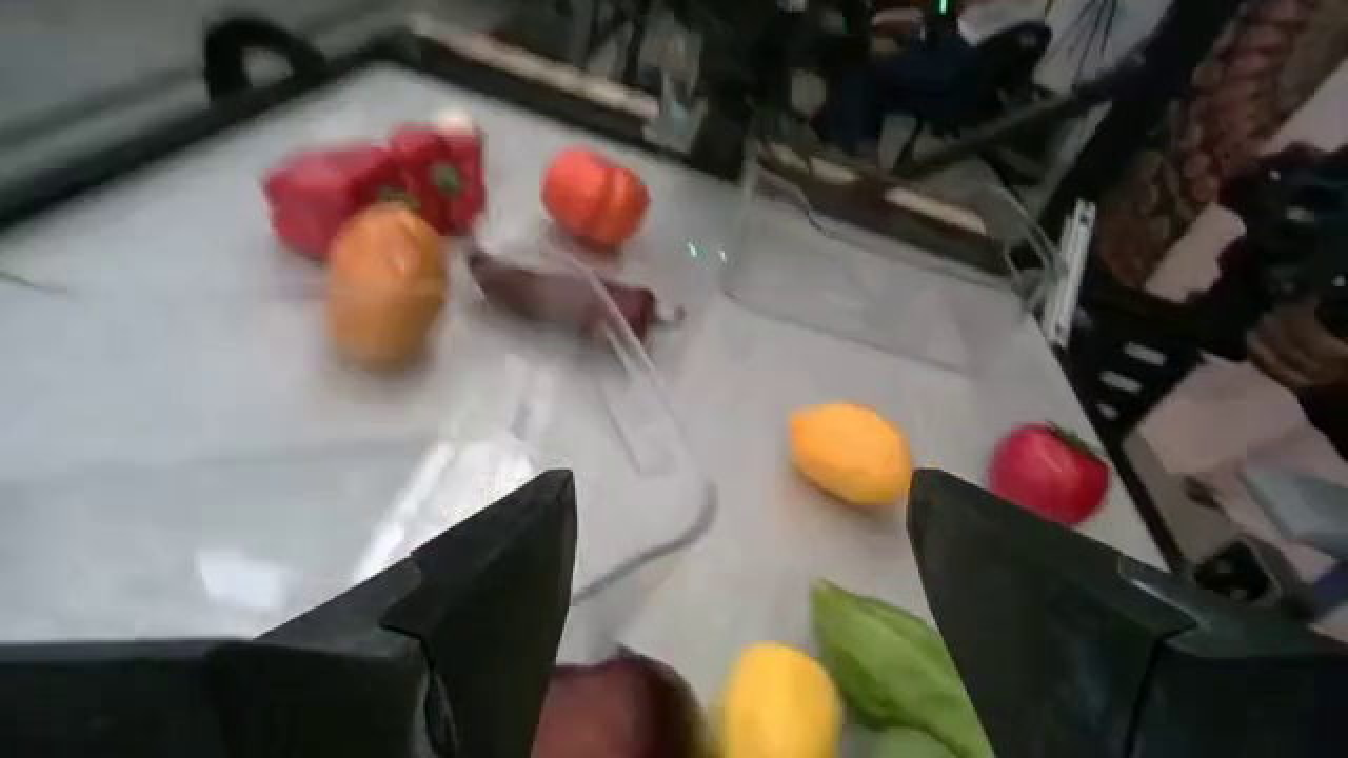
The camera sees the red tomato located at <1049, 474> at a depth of 414 mm.
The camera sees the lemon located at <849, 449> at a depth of 393 mm.
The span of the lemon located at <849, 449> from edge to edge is 67 mm.
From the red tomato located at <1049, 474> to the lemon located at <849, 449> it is 131 mm.
